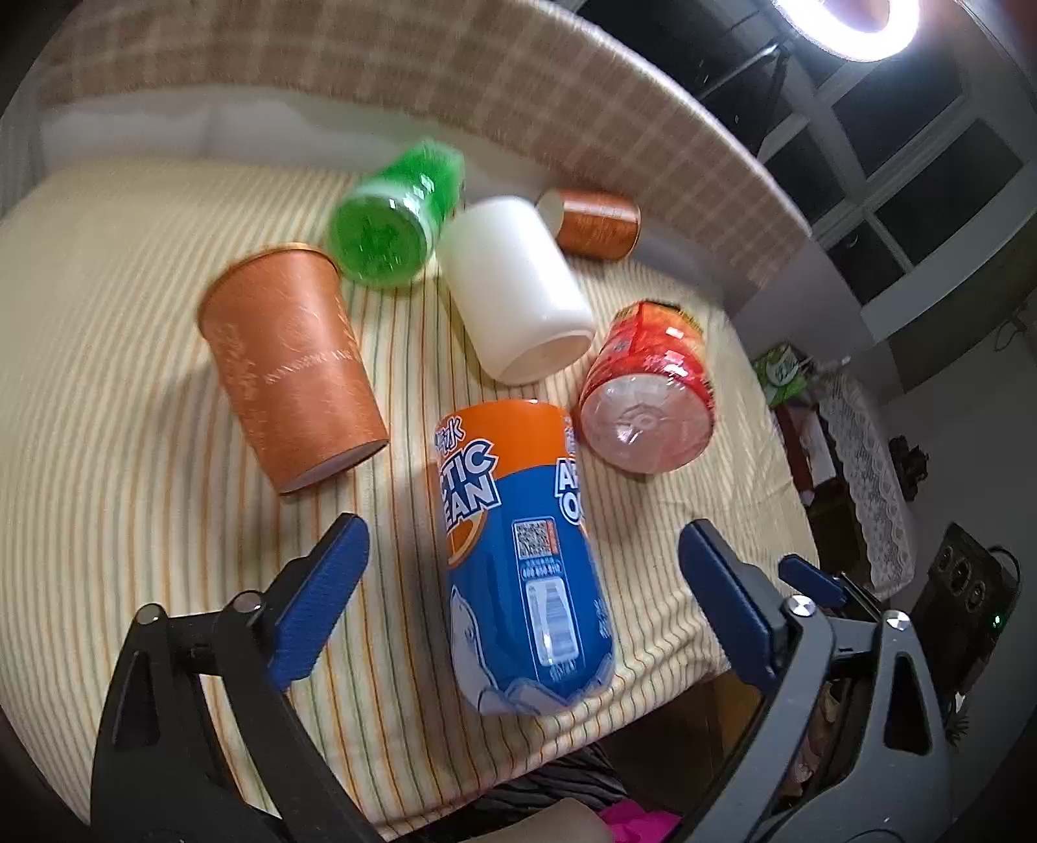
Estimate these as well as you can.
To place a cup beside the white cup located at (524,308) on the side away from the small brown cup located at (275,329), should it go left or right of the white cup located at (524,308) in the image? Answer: Right
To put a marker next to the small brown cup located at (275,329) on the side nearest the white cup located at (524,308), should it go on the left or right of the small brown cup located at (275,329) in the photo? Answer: Right
